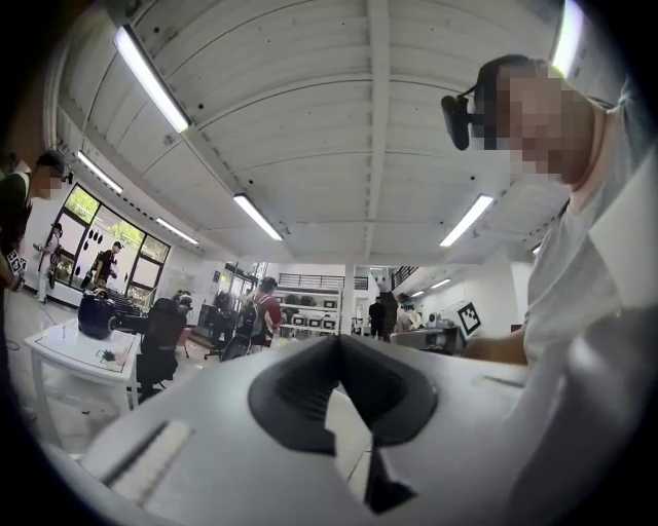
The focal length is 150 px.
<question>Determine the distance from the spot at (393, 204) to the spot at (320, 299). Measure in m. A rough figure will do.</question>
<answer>2.4 m</answer>
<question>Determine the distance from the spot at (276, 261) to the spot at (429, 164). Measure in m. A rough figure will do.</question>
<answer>4.0 m</answer>
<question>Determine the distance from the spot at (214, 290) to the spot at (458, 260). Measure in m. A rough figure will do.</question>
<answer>7.5 m</answer>
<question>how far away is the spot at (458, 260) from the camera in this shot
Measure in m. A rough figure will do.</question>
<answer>3.3 m</answer>
